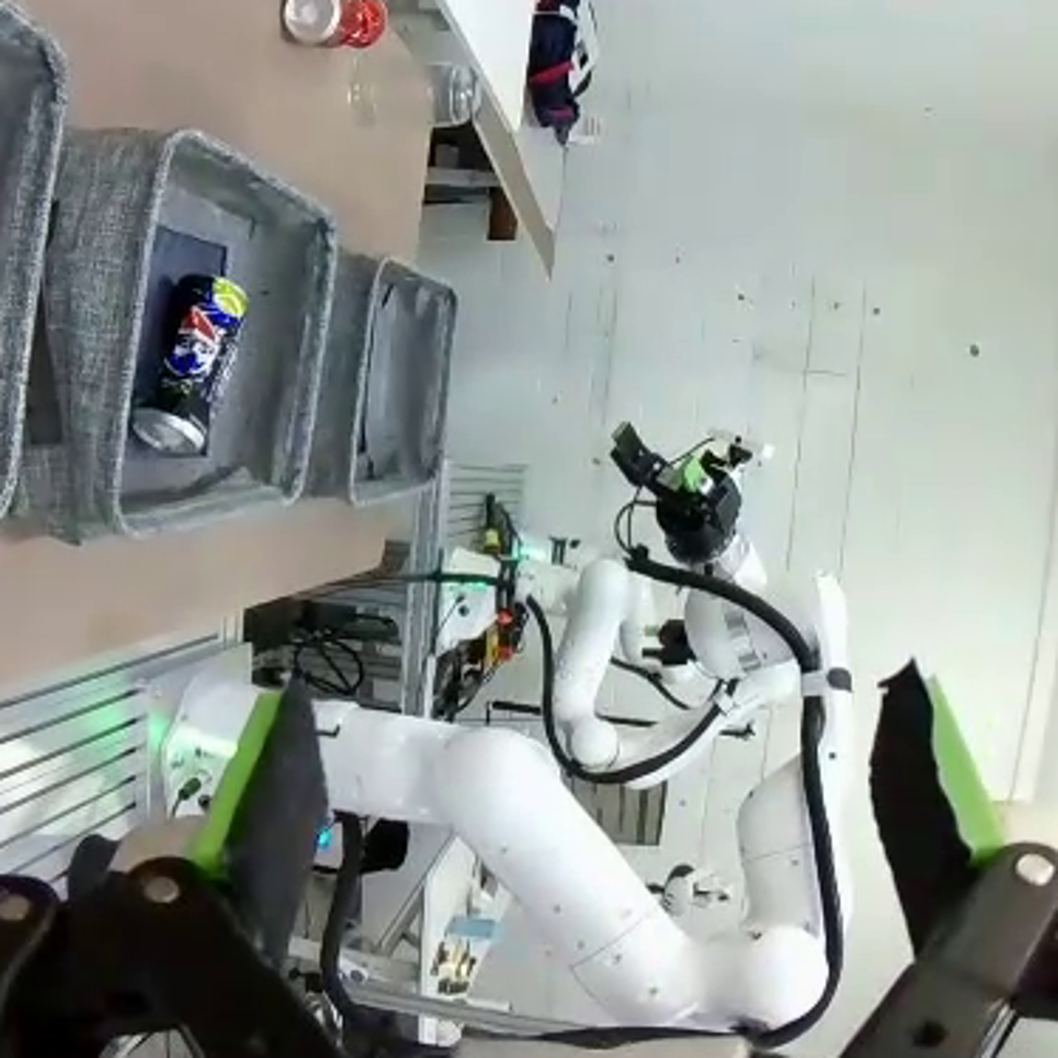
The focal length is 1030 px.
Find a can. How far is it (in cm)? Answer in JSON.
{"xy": [173, 420], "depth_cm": 62.2}
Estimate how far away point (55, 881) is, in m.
0.79
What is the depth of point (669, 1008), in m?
0.87
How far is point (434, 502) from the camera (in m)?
2.03
